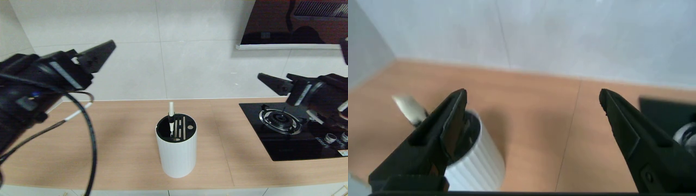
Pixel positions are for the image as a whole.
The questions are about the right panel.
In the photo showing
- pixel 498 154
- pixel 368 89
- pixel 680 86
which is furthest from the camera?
pixel 368 89

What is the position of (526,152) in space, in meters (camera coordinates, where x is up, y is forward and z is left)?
(-0.161, 0.526, -0.018)

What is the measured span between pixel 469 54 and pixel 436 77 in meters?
0.236

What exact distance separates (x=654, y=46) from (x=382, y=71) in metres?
1.322

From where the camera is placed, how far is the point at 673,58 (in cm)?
53.4

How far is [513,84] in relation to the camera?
0.777m

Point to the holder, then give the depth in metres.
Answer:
[476, 158], 0.327 metres

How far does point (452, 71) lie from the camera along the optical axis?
0.933 meters

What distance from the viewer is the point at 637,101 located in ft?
1.951

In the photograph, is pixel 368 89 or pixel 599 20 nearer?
pixel 599 20

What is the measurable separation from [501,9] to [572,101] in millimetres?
418

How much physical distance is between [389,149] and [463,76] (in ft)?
1.391

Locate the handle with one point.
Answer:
[409, 108]

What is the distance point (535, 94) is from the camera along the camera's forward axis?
713mm

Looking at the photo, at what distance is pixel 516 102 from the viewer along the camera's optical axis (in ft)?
2.292

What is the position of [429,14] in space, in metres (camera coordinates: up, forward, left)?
(0.366, 0.772, 0.398)

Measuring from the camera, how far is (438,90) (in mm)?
853

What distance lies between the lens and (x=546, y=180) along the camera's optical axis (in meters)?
0.454

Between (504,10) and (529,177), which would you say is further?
(504,10)
